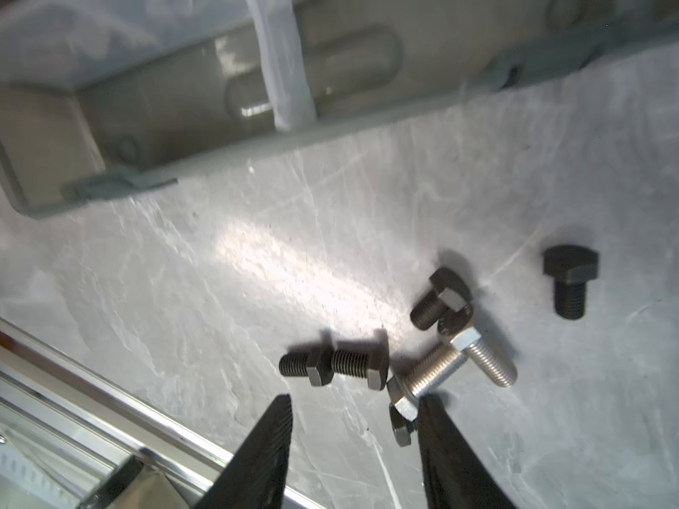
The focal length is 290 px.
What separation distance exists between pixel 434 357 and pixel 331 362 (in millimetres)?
63

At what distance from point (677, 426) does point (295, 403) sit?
0.767ft

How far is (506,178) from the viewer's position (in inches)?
5.59

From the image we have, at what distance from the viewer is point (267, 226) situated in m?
0.178

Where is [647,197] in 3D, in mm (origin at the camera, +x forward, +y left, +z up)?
(131, -150, 26)

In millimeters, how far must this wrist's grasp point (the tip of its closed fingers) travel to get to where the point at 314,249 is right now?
97

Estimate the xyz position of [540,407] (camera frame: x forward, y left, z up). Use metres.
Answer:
(0.172, -0.124, -0.089)

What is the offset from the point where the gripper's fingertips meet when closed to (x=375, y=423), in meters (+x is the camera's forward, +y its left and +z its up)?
(0.106, -0.021, -0.063)

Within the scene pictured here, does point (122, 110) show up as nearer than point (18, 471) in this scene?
Yes

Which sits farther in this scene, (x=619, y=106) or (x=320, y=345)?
(x=320, y=345)

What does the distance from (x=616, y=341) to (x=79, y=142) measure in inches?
12.98

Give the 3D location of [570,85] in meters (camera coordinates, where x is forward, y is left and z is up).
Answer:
(0.126, -0.108, 0.074)

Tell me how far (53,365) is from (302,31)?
321mm

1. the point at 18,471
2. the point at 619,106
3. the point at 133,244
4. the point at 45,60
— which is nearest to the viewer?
the point at 619,106

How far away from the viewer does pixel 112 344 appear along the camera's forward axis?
0.762 ft

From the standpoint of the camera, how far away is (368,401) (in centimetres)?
19.8

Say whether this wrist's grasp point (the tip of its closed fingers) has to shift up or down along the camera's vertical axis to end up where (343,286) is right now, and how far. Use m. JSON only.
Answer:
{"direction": "up", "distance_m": 0.030}

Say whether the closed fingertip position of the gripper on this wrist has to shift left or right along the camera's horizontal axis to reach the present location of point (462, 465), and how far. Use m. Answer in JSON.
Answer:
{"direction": "right", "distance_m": 0.024}

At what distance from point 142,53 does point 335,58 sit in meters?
0.105

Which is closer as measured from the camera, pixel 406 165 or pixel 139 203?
pixel 406 165

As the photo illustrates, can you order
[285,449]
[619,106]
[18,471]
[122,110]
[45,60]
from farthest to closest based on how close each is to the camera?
[18,471] → [122,110] → [45,60] → [619,106] → [285,449]

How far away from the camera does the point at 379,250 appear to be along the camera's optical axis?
16.7 centimetres

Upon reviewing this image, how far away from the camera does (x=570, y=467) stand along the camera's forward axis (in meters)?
0.178

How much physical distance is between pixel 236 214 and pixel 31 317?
205mm

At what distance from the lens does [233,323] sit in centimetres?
20.3

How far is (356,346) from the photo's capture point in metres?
0.188

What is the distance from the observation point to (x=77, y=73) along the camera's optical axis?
164 mm
